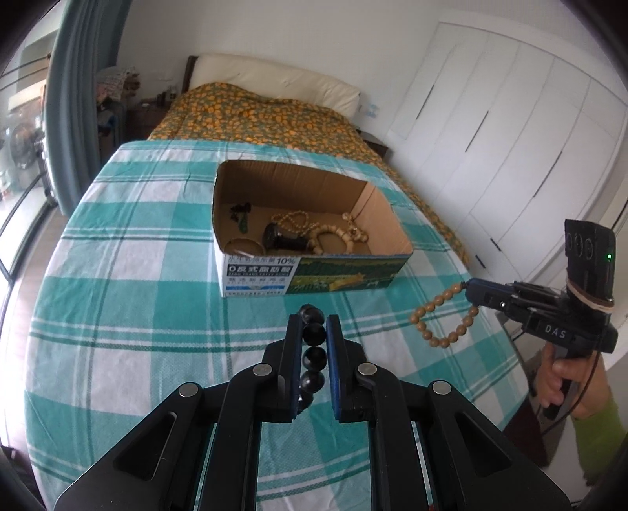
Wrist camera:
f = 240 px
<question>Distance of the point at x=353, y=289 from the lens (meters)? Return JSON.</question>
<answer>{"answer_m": 0.376}</answer>
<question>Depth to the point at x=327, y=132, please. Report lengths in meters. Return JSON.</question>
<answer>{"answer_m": 1.940}</answer>
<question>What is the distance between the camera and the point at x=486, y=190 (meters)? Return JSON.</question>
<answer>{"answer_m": 1.627}</answer>
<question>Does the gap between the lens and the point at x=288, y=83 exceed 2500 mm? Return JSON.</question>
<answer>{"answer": false}</answer>
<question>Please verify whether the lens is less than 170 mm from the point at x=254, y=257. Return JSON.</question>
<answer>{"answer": false}</answer>
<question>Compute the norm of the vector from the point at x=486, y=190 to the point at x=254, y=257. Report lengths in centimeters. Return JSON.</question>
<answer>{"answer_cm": 215.7}</answer>
